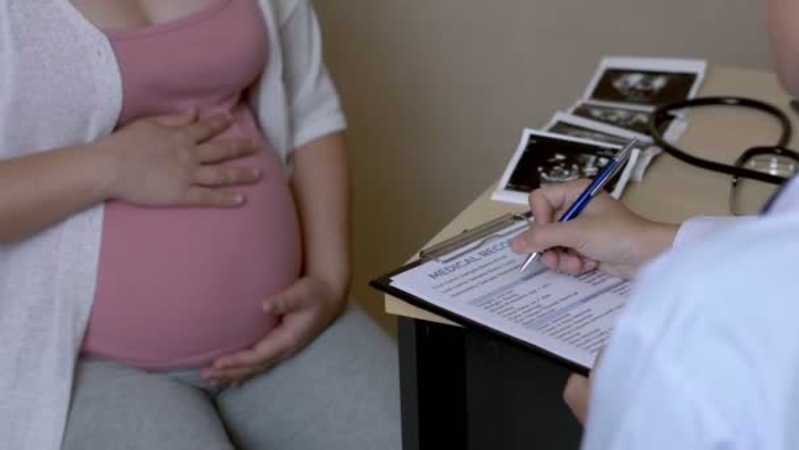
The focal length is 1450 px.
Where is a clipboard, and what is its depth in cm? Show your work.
Location: (461, 249)
Opposite edges: (425, 249), (588, 367)
Apparent size = √((588 - 425)² + (367 - 249)²) = 201 px
Real size ≈ 15.9 cm
Distance = focal length × real size / apparent size = 1450 × 15.9 / 201 = 114.7 cm
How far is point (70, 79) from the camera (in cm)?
118.7
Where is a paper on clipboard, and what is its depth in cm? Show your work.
Location: (514, 298)
Opposite edges: (377, 279), (614, 321)
Apparent size = √((614 - 377)² + (321 - 279)²) = 241 px
Real size ≈ 17.7 cm
Distance = focal length × real size / apparent size = 1450 × 17.7 / 241 = 106.5 cm
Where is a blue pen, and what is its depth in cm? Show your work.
Location: (590, 191)
Opposite edges: (519, 271), (636, 140)
Apparent size = √((636 - 519)² + (271 - 140)²) = 176 px
Real size ≈ 13.6 cm
Distance = focal length × real size / apparent size = 1450 × 13.6 / 176 = 112.0 cm
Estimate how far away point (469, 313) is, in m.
1.042
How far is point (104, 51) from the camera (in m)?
1.194
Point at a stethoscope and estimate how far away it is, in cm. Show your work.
Location: (747, 155)
Opposite edges: (649, 120), (798, 154)
Apparent size = √((798 - 649)² + (154 - 120)²) = 153 px
Real size ≈ 14.2 cm
Distance = focal length × real size / apparent size = 1450 × 14.2 / 153 = 134.6 cm
